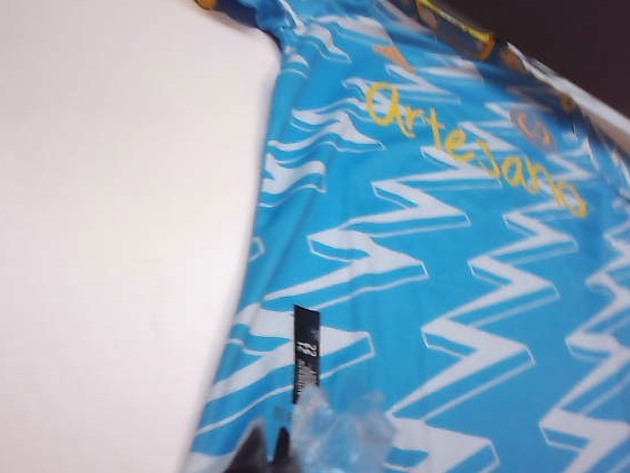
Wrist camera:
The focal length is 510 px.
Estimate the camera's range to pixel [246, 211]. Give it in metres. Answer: 0.295m
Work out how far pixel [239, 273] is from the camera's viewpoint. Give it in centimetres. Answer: 26.6cm
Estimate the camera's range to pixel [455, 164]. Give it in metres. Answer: 0.451m
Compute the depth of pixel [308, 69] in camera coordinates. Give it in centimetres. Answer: 42.0cm
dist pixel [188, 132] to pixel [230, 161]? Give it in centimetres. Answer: 3.1cm
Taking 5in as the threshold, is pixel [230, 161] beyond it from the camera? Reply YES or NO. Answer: YES
